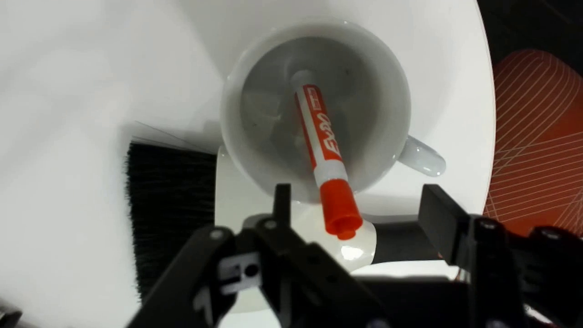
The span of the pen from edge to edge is 17 mm.
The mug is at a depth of 176 mm.
